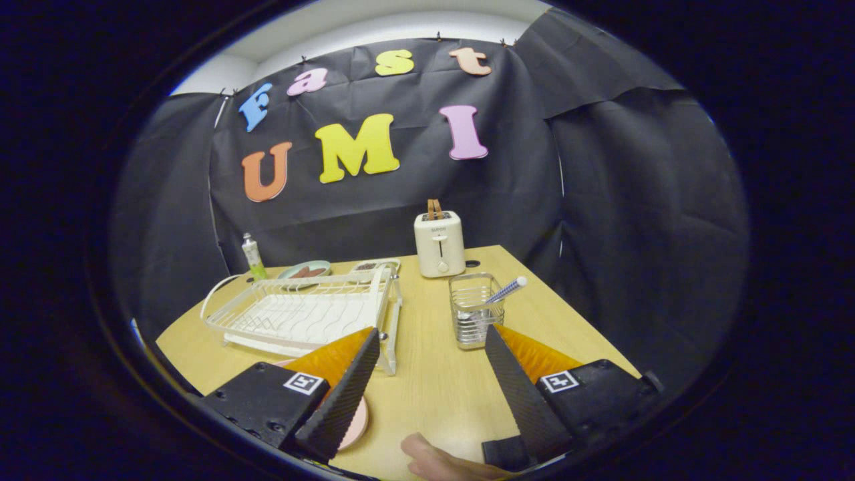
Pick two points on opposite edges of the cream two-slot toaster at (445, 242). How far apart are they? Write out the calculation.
Real size ~ 11.9 cm
Endpoints: (416, 246), (462, 241)
Apparent size = sqrt((462 - 416)**2 + (246 - 241)**2) = 46 px
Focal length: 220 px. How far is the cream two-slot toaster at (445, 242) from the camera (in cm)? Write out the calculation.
Distance = focal length * real size / apparent size = 220 * 11.9 / 46 = 56.9 cm
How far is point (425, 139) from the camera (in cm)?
75.9
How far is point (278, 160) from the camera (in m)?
0.706
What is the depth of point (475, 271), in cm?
58.5
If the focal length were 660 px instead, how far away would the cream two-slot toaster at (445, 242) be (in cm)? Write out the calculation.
Distance = focal length * real size / apparent size = 660 * 11.9 / 46 = 170.7 cm
